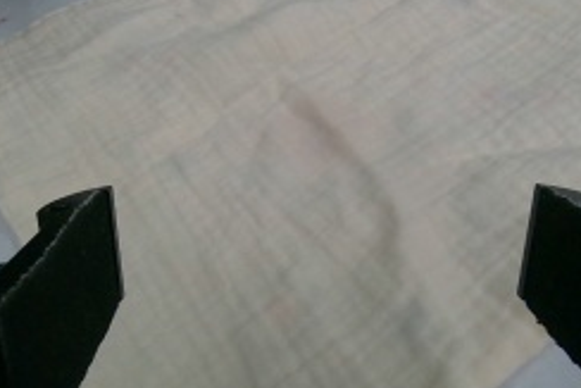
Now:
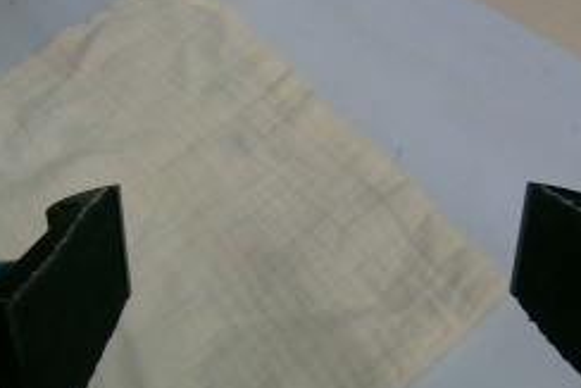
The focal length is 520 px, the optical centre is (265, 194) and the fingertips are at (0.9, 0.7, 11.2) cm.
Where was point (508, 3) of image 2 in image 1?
out of view
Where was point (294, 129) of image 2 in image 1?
out of view
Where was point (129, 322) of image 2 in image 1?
[360, 155]
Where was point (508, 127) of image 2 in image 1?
out of view
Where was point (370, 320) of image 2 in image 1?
out of view
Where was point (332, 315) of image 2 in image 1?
out of view
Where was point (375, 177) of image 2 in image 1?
out of view
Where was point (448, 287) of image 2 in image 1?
out of view
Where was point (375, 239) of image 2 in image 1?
out of view
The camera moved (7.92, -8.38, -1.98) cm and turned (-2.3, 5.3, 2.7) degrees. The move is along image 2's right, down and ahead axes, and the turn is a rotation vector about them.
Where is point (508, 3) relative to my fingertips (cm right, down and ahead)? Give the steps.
Same point in image 1: out of view, so can't triangulate
Estimated depth ≈ 30.4 cm
Right of the camera ≈ 14.3 cm
Down from the camera ≈ -11.3 cm
From the fingertips = (right, down, depth) - fingertips = (14.3, -11.3, 30.4) - (0.9, 0.7, 11.2) = (13.4, -12.0, 19.2) cm
Between the fingers? no
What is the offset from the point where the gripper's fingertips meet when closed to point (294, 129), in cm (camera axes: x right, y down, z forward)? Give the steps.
Same point in image 1: out of view, so can't triangulate
Estimated depth ≈ 27.3 cm
Right of the camera = (x - centre x) × depth / focal length = (294 - 265) × 27.3 / 520 = 1.5 cm
Down from the camera = (y - centre y) × depth / focal length = (129 - 194) × 27.3 / 520 = -3.4 cm
From the fingertips = (right, down, depth) - fingertips = (1.5, -3.4, 27.3) - (0.9, 0.7, 11.2) = (0.6, -4.1, 16.1) cm
Between the fingers? no
